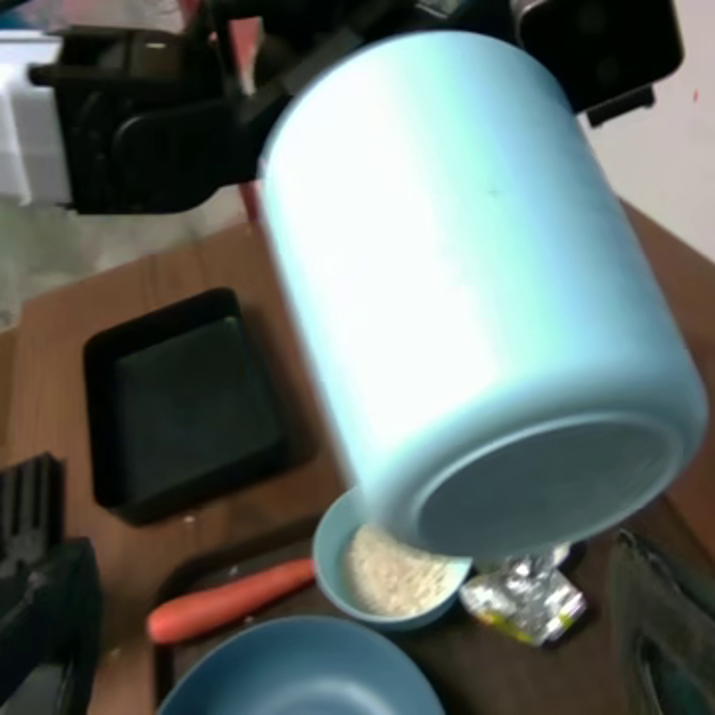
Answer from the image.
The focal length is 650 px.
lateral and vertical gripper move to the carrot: left by 12.5 cm and down by 31.5 cm
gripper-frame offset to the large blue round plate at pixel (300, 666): left by 4.3 cm, down by 31.3 cm and forward by 24.5 cm
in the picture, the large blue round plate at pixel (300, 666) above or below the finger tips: below
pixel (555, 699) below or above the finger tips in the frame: below
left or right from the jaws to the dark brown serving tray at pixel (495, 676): right
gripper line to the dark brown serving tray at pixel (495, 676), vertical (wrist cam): down by 31.4 cm
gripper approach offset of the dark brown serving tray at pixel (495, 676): 23.9 cm
